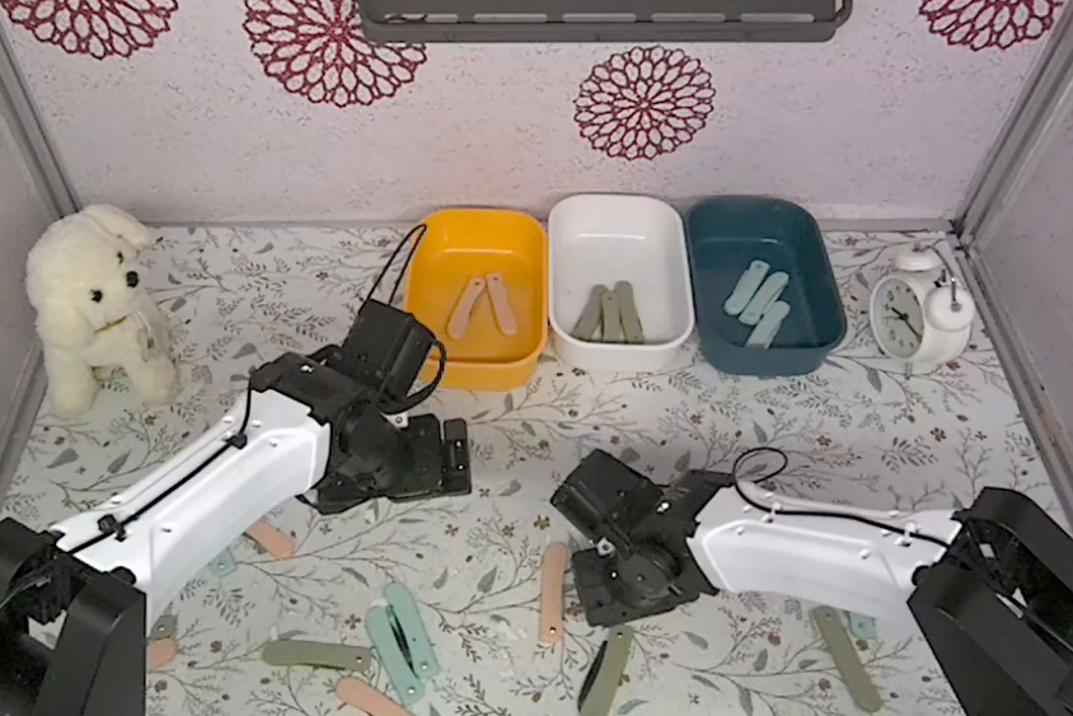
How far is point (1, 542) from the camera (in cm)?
46.8
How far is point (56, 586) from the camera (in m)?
0.482
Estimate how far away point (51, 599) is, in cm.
48.9
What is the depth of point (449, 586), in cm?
92.9
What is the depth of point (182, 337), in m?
1.127
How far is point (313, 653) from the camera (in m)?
0.895
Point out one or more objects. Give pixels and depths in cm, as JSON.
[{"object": "dark teal storage box", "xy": [729, 237], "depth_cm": 119.1}, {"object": "white plush dog toy", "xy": [92, 308], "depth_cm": 93.0}, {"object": "white storage box", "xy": [603, 238], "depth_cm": 121.7}]
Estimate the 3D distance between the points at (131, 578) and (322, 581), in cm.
48.3
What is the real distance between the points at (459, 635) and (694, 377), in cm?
40.5
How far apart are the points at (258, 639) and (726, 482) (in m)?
0.487
